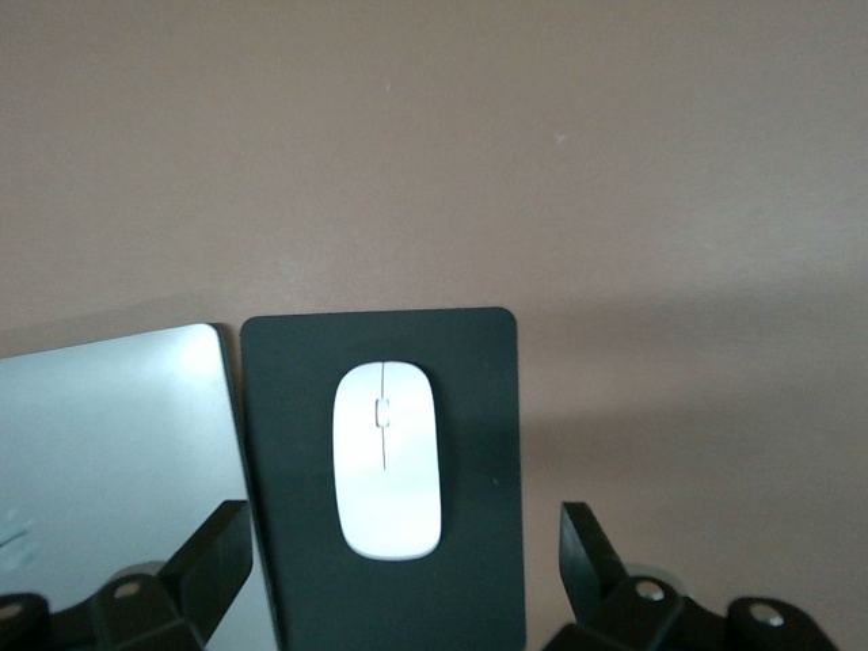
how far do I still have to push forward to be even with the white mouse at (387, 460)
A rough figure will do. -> Looks like 13 centimeters.
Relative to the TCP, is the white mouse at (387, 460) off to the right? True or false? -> false
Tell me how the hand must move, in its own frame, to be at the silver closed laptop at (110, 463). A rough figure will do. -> The gripper should go 18 centimeters left, 3 centimeters down and 14 centimeters forward.
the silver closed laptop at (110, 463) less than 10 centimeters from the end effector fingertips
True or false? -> false
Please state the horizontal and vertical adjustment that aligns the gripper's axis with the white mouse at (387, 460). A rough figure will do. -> Aligning the claw with the white mouse at (387, 460) in the tool frame takes 2 centimeters left and 2 centimeters down.
